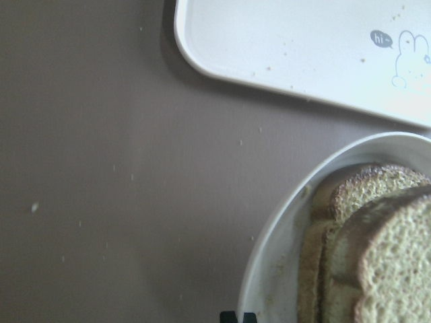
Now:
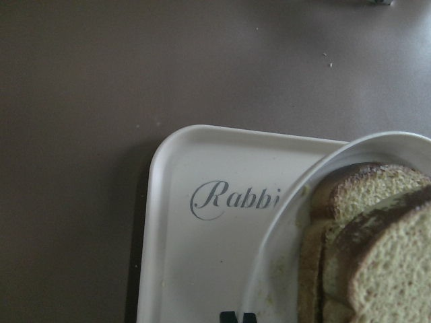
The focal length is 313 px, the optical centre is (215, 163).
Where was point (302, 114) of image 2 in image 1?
out of view
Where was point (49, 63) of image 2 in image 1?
out of view
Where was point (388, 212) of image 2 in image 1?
moved
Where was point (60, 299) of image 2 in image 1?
out of view
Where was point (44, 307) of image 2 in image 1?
out of view
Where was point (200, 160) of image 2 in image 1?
out of view
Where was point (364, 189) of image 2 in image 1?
moved
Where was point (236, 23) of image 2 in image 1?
out of view
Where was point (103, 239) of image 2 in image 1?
out of view
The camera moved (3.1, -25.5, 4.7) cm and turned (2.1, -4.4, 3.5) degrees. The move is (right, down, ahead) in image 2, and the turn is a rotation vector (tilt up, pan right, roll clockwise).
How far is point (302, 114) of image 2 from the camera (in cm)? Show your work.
In image 1: out of view, so can't triangulate
Depth by eye ≈ 25.1 cm
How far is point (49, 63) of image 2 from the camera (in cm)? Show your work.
In image 1: out of view, so can't triangulate
Depth by eye ≈ 20.4 cm
